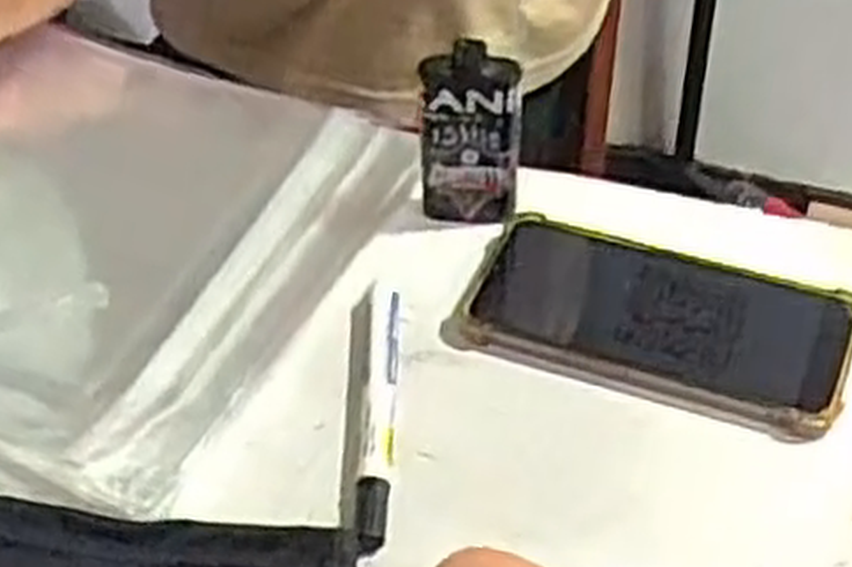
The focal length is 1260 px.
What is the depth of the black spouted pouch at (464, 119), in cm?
58.3
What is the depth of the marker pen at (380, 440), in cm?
53.2
